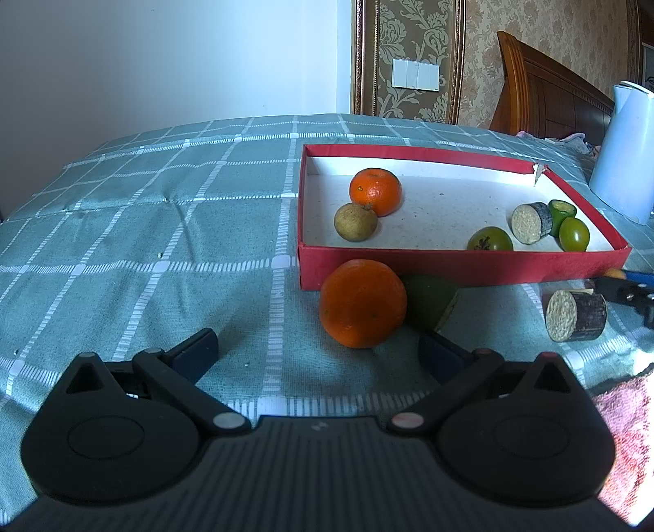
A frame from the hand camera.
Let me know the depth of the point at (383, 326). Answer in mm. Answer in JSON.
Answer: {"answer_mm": 135}
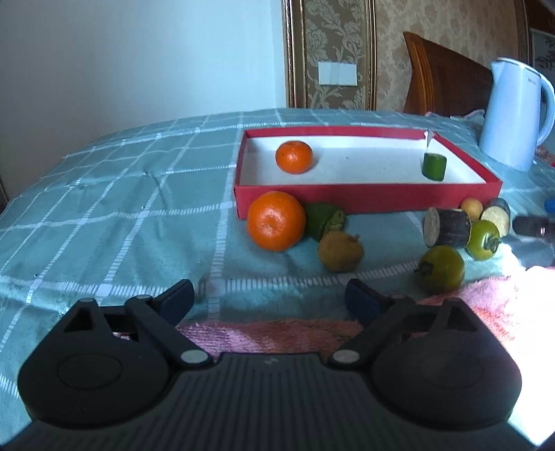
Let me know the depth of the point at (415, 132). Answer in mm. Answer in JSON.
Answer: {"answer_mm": 366}
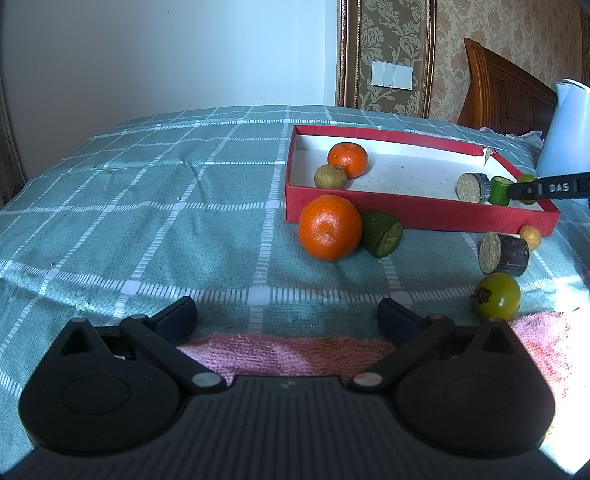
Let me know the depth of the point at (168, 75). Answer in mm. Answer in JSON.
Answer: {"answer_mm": 722}
